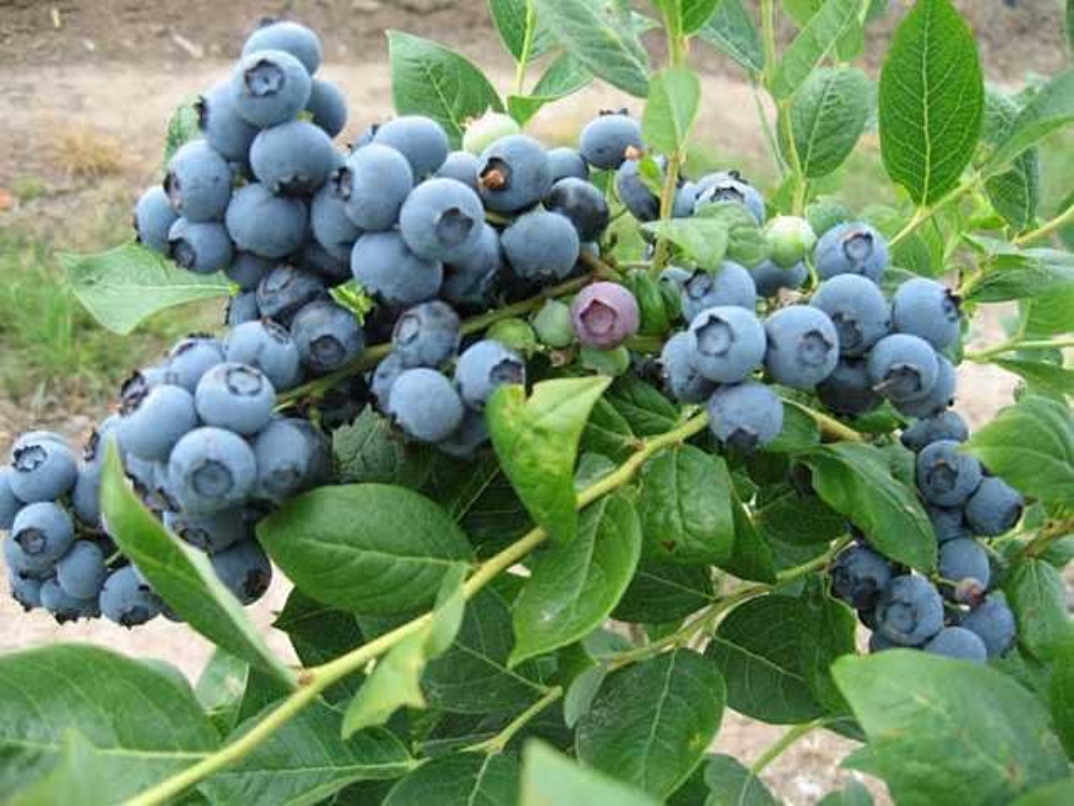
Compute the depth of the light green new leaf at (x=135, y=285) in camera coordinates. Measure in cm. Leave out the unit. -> 47.8
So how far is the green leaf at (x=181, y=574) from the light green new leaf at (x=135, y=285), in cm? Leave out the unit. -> 12.4
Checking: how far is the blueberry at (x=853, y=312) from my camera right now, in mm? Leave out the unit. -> 415
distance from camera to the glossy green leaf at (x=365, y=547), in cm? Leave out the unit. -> 40.6
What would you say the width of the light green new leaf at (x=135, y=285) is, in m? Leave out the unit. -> 0.021
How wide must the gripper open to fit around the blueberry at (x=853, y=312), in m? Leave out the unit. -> 0.015
